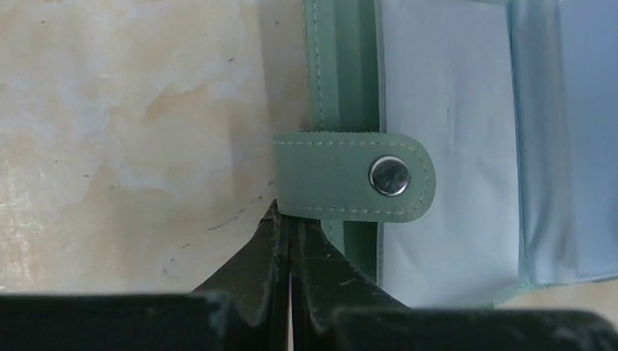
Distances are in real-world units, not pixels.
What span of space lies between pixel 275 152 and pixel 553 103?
3.64 inches

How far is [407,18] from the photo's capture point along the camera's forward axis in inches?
4.94

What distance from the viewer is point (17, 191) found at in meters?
0.139

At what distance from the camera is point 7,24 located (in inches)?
5.26

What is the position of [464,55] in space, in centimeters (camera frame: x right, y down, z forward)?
(4.5, -3.5, 13.9)

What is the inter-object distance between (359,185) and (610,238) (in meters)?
0.098

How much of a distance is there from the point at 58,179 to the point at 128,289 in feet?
0.131

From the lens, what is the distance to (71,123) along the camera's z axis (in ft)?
0.458

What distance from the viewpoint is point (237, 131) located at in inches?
5.84

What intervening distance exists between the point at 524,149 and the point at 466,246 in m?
0.037

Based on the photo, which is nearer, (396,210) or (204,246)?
(396,210)

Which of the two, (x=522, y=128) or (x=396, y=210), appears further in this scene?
(x=522, y=128)

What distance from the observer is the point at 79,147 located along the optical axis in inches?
5.54

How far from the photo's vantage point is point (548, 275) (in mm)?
159

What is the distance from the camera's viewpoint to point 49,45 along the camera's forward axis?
136 millimetres

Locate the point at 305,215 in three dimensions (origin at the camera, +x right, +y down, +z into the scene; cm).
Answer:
(-0.1, 1.0, 12.0)

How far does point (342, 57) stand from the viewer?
0.431 feet

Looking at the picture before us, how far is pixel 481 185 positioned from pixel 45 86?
13.4 centimetres

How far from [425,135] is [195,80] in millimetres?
71

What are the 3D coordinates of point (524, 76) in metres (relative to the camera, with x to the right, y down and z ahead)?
(0.068, -0.031, 0.152)
